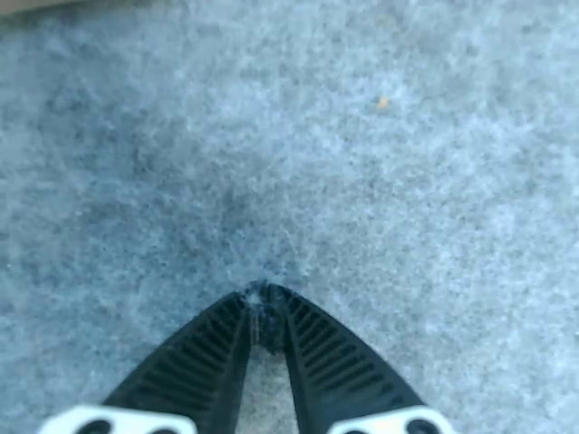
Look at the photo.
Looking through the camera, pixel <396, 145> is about 11 centimetres away.
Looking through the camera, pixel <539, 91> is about 11 centimetres away.
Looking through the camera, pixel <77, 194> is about 12 centimetres away.
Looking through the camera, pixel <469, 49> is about 11 centimetres away.
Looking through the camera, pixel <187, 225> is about 12 centimetres away.
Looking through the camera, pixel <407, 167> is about 11 centimetres away.
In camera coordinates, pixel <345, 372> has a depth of 9 centimetres.
